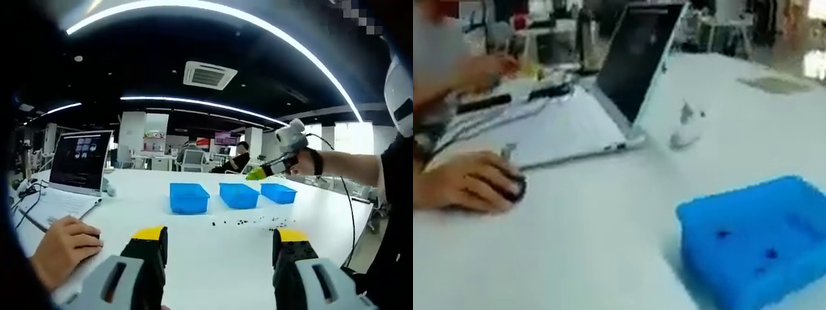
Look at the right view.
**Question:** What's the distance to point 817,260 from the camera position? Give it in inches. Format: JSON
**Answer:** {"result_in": 10}

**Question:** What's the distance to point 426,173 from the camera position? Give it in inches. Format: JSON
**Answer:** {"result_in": 17}

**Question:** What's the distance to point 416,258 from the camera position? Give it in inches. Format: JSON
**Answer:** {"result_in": 13}

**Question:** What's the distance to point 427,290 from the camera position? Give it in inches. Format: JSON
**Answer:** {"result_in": 12}

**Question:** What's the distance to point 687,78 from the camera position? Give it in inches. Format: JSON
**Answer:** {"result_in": 43}

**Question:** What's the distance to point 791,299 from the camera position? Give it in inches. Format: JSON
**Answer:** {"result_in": 10}

